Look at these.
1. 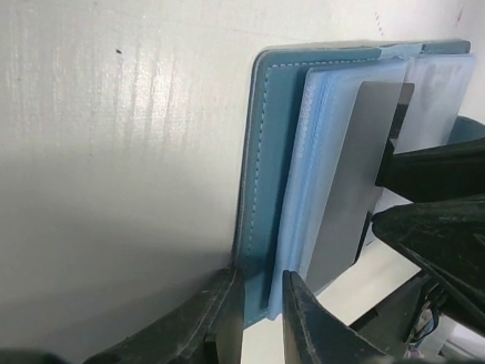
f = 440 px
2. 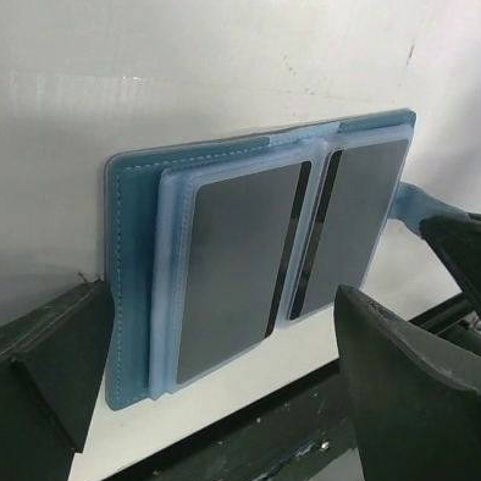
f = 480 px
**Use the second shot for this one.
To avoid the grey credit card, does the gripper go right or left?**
left

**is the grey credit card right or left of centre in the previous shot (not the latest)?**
right

